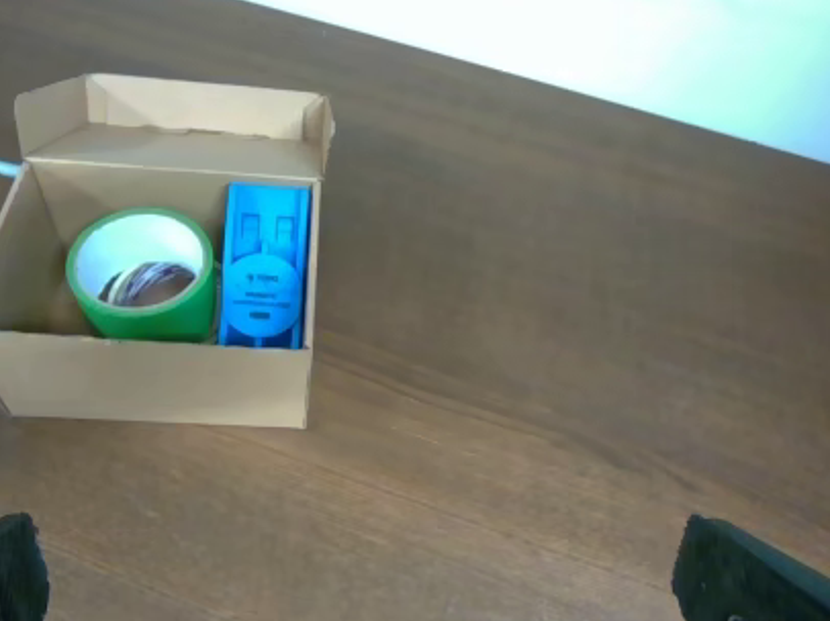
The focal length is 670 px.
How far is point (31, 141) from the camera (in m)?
0.436
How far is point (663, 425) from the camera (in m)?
0.479
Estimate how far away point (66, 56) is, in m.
0.650
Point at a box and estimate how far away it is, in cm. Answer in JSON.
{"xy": [133, 141], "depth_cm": 48.4}
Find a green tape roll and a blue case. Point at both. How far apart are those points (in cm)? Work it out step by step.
Green tape roll: at (142, 237), depth: about 44.1 cm
Blue case: at (264, 244), depth: about 43.4 cm
Offset in the image plane: about 8.3 cm
Depth offset = 44.1 - 43.4 = 0.7 cm
Straight-line distance = sqrt(offset in the image plane^2 + depth offset^2) = sqrt(8.3^2 + 0.7^2) = 8.3 cm
